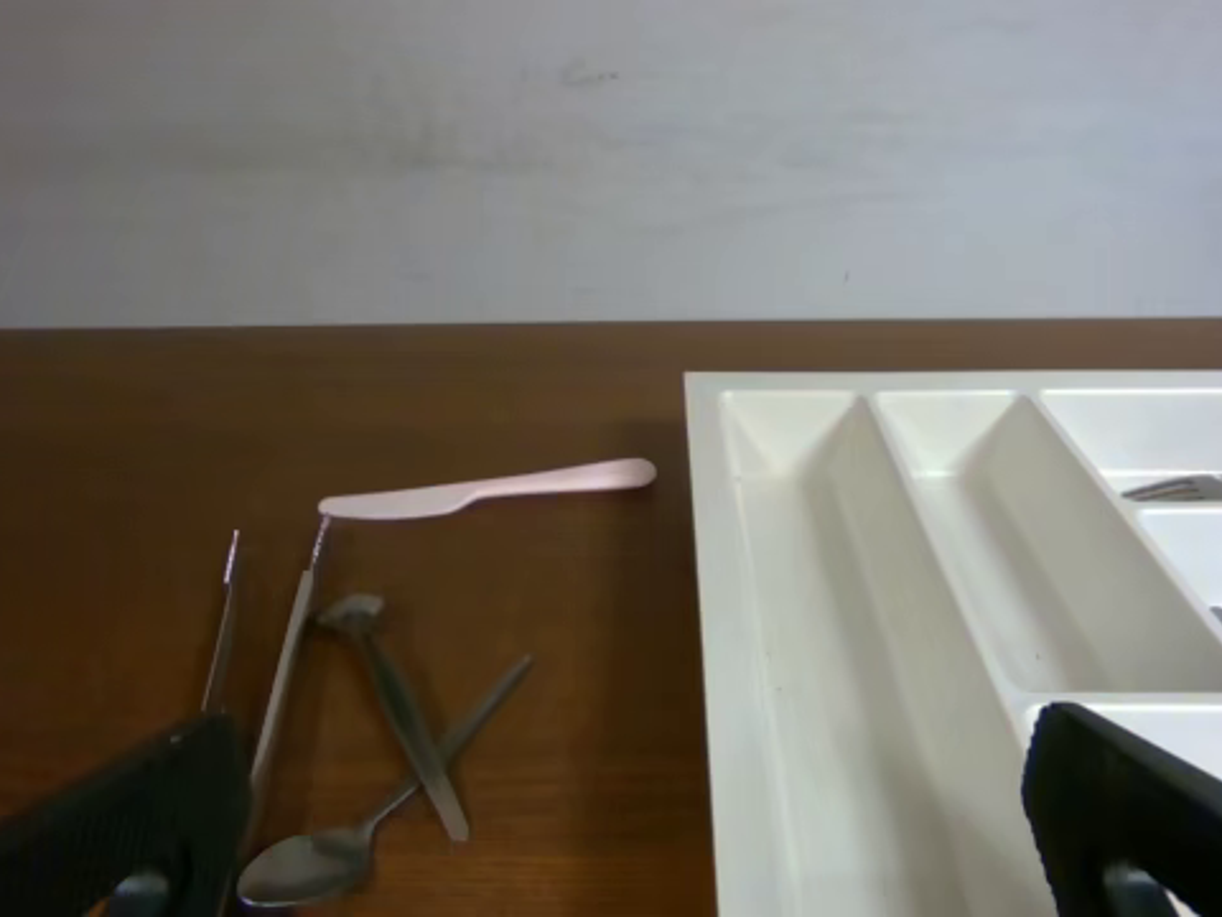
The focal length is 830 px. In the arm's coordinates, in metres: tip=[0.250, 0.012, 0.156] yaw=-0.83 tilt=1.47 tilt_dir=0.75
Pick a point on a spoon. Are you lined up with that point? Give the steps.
Spoon: at (309, 867)
Going straight down, the gripper lands: below the picture
Error right in the picture ≈ -0.106 m
Error up in the picture ≈ 0.089 m
Picture right, in the arm's axes = (cos(yaw), sin(yaw)) = (cos(-0.83), sin(-0.83)) = (0.675, -0.738)
Picture up, in the arm's axes = (-sin(yaw), cos(yaw)) = (0.738, 0.675)
Move = error right × picture right + error up × picture up = -0.106 × (0.675, -0.738) + 0.089 × (0.738, 0.675) = (-0.006, 0.138) m
Target = tip + move = (0.250, 0.012) + (-0.006, 0.138) = (0.244, 0.150) m
Distance to move = √((-0.006)² + 0.138²) = 0.138 m
Lined up (within 0.02 m)? 0.138 ≥ 0.02, so no
